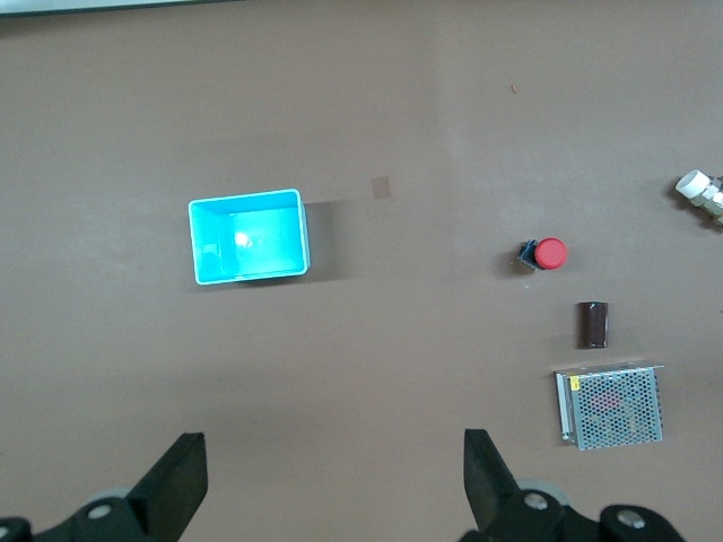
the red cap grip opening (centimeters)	3.8
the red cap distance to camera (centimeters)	52.9
